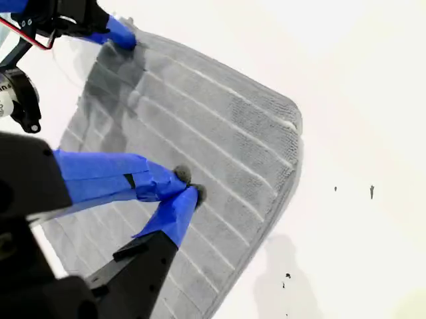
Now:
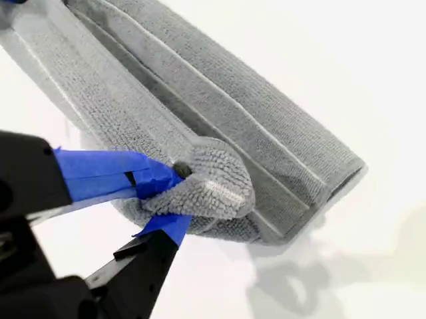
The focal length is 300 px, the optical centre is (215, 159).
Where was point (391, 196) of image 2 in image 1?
out of view
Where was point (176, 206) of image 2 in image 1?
moved
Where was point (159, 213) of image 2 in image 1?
moved
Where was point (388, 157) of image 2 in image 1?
[269, 301]
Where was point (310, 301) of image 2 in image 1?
out of view
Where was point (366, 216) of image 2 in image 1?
out of view
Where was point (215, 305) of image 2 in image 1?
out of view
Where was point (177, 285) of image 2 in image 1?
out of view
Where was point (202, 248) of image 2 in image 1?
out of view
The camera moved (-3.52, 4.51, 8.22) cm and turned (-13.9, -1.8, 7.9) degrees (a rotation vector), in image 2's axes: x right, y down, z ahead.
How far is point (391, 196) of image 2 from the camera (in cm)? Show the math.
Match in image 1: out of view, so can't triangulate
Depth by eye ≈ 16.8 cm
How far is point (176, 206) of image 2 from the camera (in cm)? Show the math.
Match in image 1: it moved, so can't triangulate
Depth by eye ≈ 11.7 cm
